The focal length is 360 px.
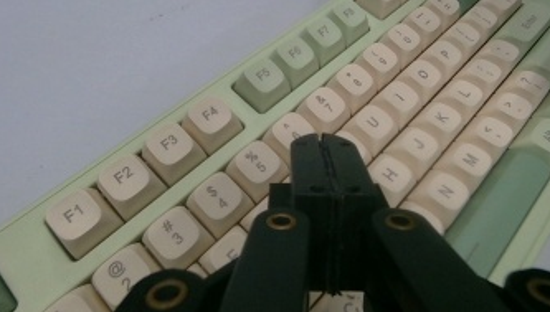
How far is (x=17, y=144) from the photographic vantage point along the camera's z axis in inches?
6.92

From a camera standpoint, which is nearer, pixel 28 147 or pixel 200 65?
pixel 28 147

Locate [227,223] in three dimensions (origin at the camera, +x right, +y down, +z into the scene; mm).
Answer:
(-16, 23, 125)

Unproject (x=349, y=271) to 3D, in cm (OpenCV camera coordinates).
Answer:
(1.6, 2.4, 7.5)

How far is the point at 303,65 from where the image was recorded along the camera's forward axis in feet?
0.507

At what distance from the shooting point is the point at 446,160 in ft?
0.463

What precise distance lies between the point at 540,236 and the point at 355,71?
9.6cm

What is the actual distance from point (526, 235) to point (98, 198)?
154mm

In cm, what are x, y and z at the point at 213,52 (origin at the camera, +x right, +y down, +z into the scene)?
(-3.6, -6.1, 20.8)

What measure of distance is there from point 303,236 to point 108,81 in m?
0.172

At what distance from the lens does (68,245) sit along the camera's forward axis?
11.7 centimetres

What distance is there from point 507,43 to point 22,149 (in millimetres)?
243

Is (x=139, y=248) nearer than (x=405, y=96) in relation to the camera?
Yes

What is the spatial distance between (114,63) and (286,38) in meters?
0.105

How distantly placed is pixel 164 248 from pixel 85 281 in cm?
2.9

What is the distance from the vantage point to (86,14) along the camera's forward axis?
222mm

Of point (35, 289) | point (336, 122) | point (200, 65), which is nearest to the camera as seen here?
point (35, 289)

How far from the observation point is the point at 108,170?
12.4 centimetres

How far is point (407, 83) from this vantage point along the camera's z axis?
6.28 inches

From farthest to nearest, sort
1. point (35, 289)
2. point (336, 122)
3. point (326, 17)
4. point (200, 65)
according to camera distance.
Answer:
1. point (200, 65)
2. point (326, 17)
3. point (336, 122)
4. point (35, 289)

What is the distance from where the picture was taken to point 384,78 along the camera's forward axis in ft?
0.518

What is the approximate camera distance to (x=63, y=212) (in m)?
0.118

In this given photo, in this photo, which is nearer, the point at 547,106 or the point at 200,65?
the point at 547,106
